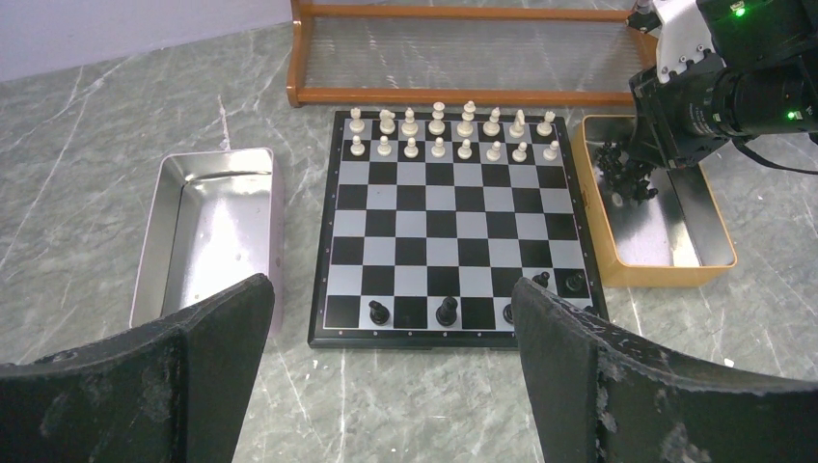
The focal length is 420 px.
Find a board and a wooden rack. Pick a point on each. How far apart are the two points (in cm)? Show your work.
Board: pixel (444, 226), depth: about 43.4 cm
Wooden rack: pixel (302, 95), depth: about 51.1 cm
Offset across the image: about 23.3 cm
Depth offset = 51.1 - 43.4 = 7.7 cm
Straight-line distance = sqrt(offset across the image^2 + depth offset^2) = sqrt(23.3^2 + 7.7^2) = 24.5 cm
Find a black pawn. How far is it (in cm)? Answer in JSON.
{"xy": [447, 311], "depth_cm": 35.2}
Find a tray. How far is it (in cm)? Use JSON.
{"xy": [214, 235], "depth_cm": 44.1}
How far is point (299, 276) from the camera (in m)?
0.422
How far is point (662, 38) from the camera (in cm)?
35.5
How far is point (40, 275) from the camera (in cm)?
41.5
